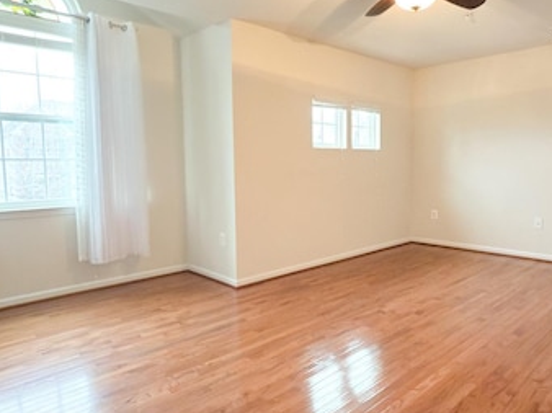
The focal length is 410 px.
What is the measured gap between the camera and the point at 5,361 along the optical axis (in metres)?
2.69

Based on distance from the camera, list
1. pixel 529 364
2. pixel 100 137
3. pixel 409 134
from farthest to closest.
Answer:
pixel 409 134 → pixel 100 137 → pixel 529 364

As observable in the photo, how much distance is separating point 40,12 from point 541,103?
199 inches

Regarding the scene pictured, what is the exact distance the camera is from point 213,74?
4.02 m

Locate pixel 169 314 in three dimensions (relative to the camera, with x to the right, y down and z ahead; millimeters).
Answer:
(-827, 848, 3378)

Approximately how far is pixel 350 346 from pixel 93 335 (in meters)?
1.79

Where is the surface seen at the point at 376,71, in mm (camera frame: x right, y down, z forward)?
(1290, -1721, 5101)

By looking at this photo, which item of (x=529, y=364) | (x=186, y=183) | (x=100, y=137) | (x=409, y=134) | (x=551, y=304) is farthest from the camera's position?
(x=409, y=134)

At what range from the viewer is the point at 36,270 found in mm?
3757

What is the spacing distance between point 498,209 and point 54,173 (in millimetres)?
4815

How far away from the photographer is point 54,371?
254cm

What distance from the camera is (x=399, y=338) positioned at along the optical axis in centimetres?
274

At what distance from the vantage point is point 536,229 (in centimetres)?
457

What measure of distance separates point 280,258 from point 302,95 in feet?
5.67

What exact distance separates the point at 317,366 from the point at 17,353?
1921 millimetres

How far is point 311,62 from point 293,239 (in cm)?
189

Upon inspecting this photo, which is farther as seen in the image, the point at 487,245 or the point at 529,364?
the point at 487,245

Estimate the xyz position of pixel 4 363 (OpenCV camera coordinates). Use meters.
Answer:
(-1.63, 0.94, 2.67)

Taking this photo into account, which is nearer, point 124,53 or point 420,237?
point 124,53

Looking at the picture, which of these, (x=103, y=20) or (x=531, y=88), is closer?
(x=103, y=20)

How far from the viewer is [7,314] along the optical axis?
3495 mm

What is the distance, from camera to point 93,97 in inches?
148

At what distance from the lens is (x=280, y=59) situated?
162 inches
